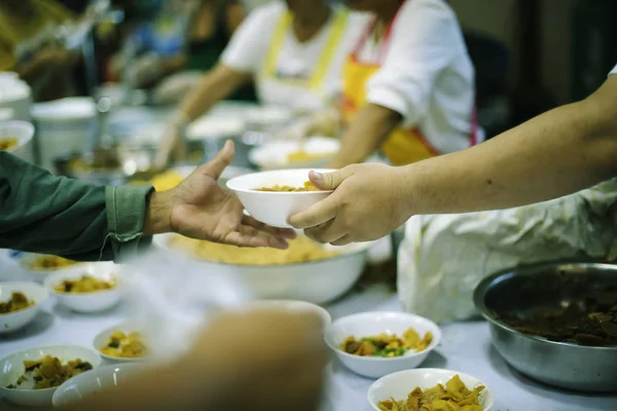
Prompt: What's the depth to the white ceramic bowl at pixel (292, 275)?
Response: 1.32 meters

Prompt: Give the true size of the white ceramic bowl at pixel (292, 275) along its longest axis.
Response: 0.29 meters

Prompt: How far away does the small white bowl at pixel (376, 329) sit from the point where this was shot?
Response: 1.27 meters

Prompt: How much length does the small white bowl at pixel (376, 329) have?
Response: 0.15 meters

